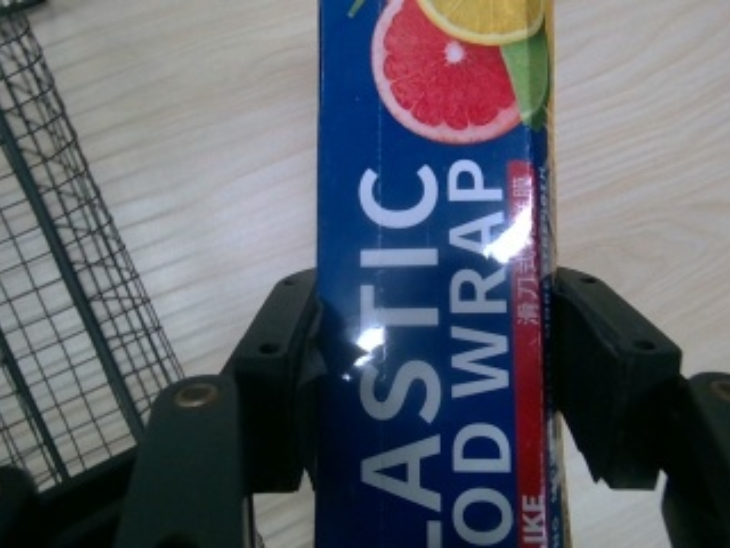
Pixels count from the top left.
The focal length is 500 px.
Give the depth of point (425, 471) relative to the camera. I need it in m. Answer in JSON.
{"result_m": 0.072}
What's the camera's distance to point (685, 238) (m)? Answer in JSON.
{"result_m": 0.293}
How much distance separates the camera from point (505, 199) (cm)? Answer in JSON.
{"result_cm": 7.7}
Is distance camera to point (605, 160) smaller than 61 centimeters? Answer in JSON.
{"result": true}
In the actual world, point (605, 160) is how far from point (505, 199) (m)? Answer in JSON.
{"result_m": 0.251}
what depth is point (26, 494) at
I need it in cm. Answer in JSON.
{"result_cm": 5.7}
